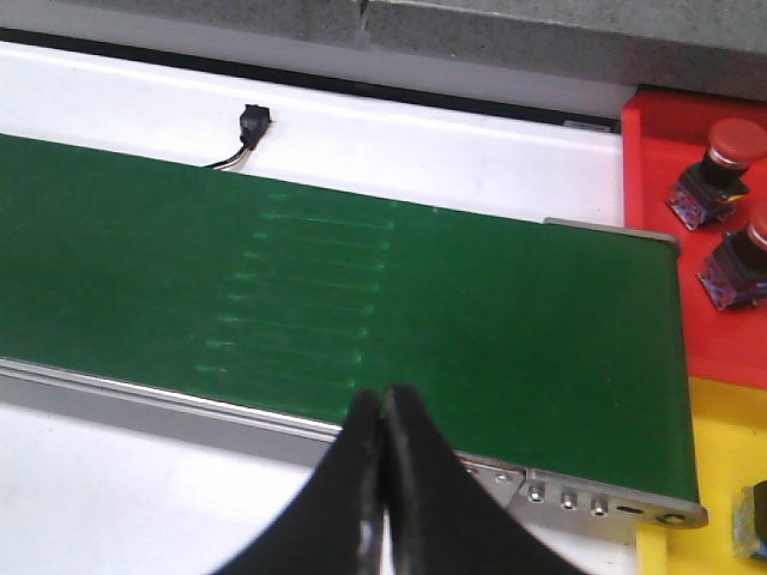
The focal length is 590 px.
**Question:** From the camera's view, does the red button at [738, 138] add to the count of things on the gripper's right side?
**Answer:** yes

**Question:** If the camera image were accidentally flipped horizontally twice, which side of the gripper would the red button at [738, 138] be on, left or right?
**Answer:** right

